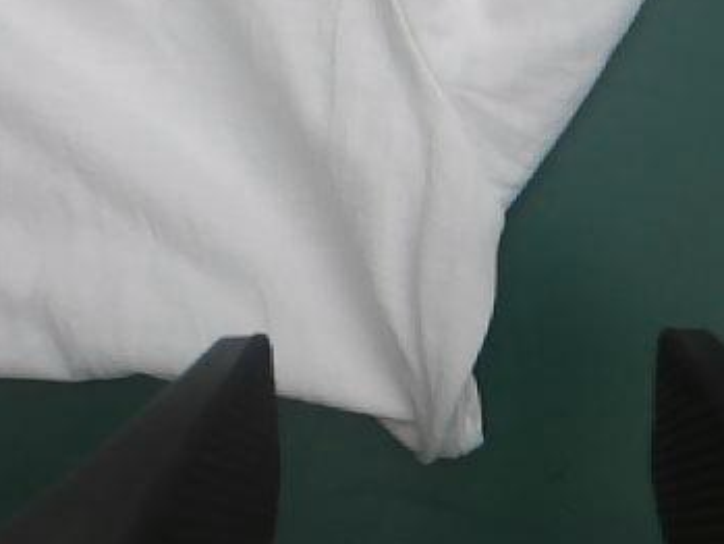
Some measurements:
further back: pixel (698, 397) or pixel (538, 532)	pixel (538, 532)
pixel (459, 69) distance to camera (centimeters)	27
range to pixel (291, 349) (centimeters)	30
